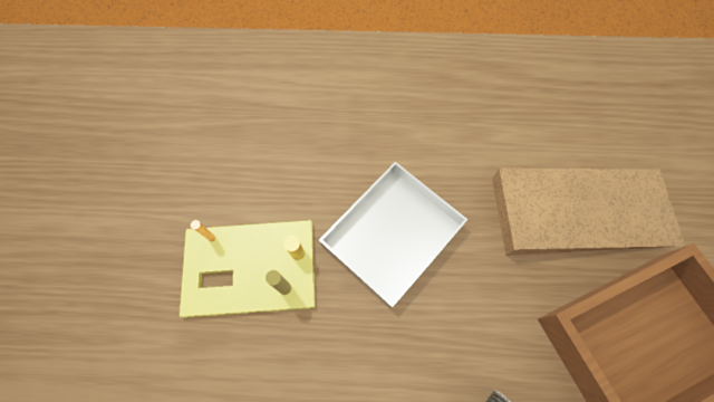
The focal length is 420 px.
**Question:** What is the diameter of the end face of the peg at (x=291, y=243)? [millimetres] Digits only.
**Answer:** 14

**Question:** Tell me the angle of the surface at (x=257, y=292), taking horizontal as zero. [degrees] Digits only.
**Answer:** 0

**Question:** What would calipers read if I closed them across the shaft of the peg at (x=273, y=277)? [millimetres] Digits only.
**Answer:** 13

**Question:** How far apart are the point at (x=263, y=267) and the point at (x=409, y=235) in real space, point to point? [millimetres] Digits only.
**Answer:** 145

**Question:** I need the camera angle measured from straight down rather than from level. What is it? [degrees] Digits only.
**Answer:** 21

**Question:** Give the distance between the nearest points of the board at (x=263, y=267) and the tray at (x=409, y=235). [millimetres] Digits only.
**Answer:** 9

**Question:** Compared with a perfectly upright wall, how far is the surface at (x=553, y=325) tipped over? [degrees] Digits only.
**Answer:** 0

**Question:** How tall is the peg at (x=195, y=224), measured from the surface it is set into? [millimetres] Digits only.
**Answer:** 43

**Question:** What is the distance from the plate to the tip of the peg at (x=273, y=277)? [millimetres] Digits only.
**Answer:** 56

